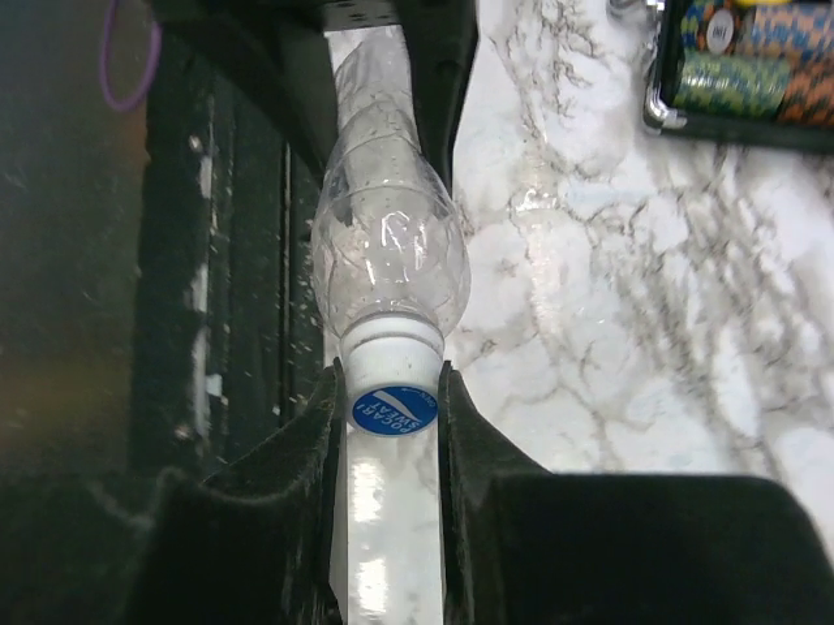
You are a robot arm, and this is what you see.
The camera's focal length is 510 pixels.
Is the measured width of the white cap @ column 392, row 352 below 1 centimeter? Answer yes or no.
no
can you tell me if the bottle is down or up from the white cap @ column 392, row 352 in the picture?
up
